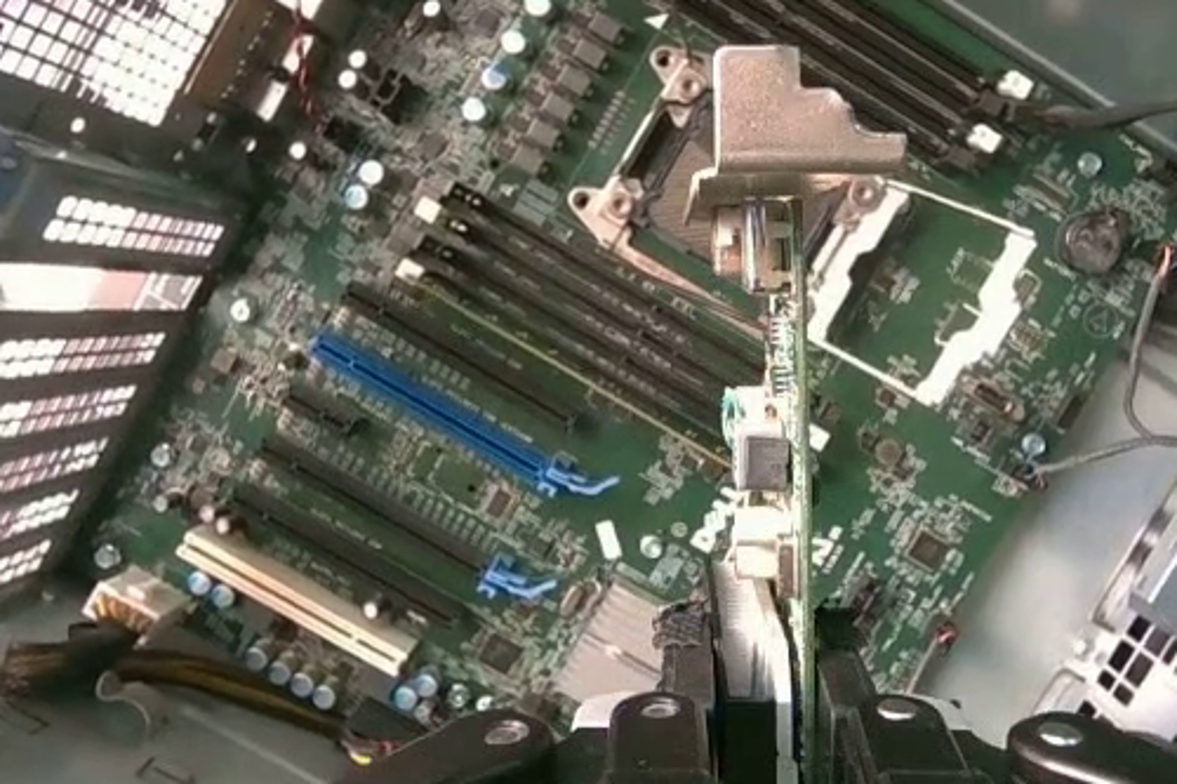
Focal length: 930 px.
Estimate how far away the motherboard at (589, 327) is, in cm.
32.4
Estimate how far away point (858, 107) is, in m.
0.316
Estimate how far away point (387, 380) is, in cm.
31.4
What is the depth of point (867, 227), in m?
0.313
